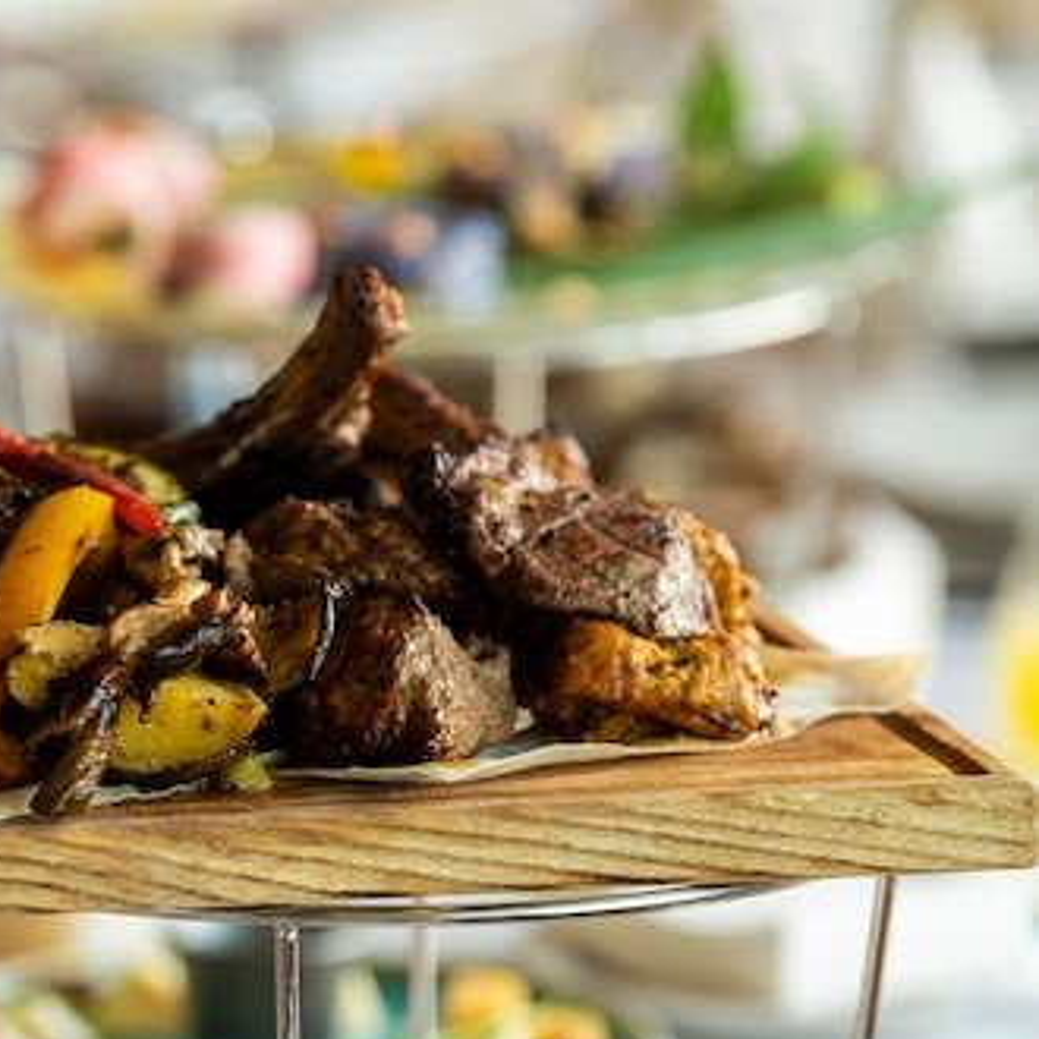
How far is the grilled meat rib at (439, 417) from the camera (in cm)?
153.3
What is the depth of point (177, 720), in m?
1.39
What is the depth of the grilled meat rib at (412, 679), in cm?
141.0
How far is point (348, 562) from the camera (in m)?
1.45
